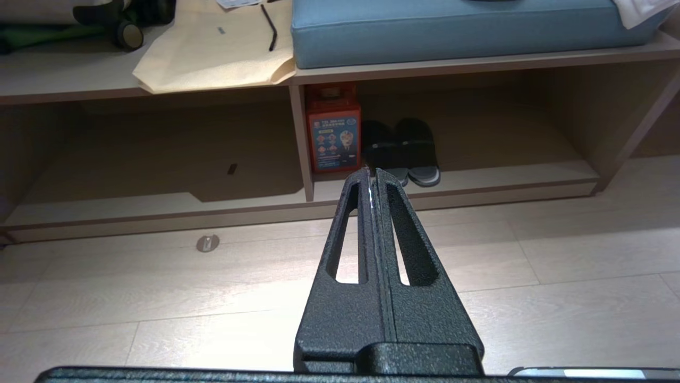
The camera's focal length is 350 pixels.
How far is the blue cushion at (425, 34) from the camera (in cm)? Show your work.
Actual size ~ 70.3 cm
Edges: (292, 34), (653, 34)
Size in the image = 653 - 292 = 361 px
Distance from the camera = focal length * actual size / size in the image = 350 * 70.3 / 361 = 68.2 cm
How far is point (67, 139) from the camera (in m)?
1.112
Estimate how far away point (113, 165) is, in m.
1.021
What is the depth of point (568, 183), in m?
0.935
